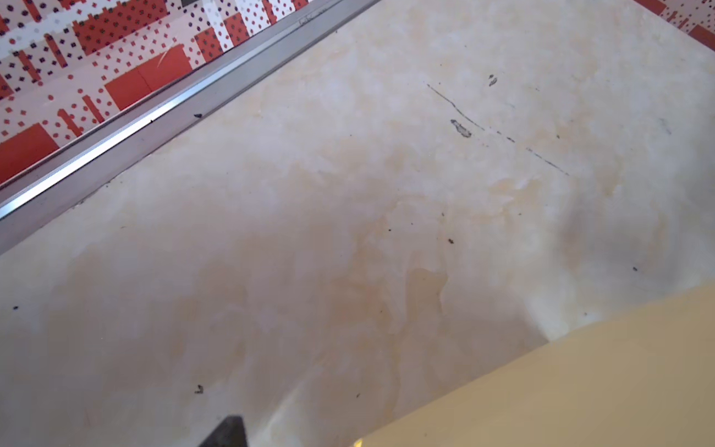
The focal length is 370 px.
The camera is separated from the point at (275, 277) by 0.236 m.
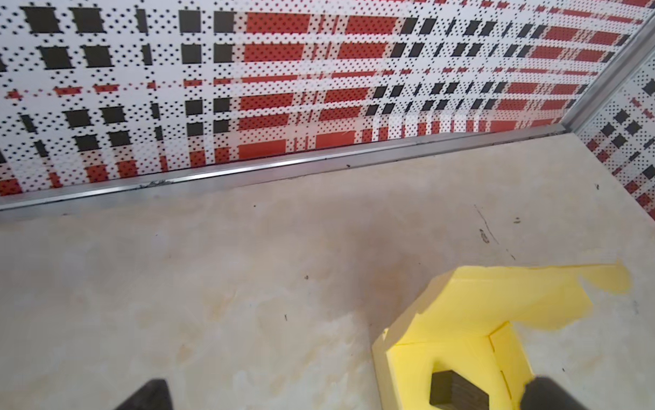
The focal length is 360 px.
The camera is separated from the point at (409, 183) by 0.528 m.
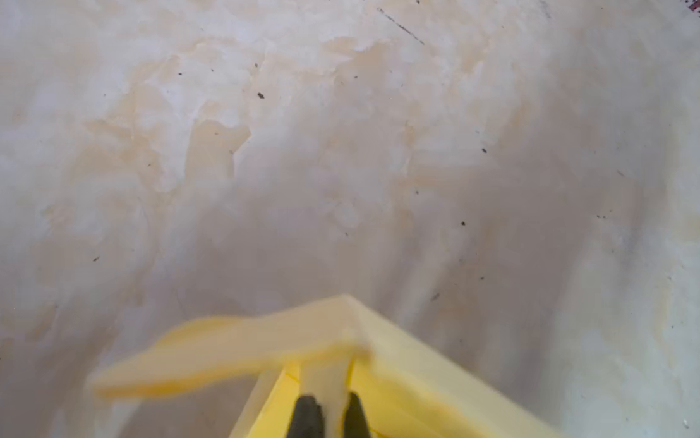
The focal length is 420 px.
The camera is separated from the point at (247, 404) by 0.187 m.
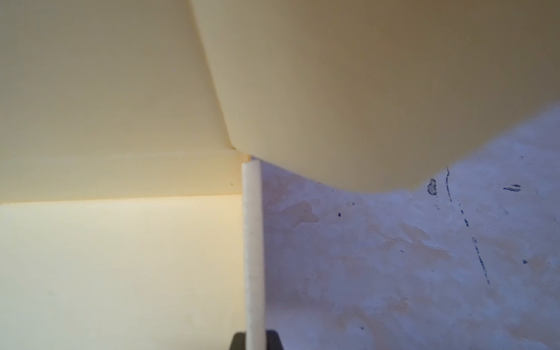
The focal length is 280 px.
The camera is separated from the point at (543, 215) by 0.300 m.
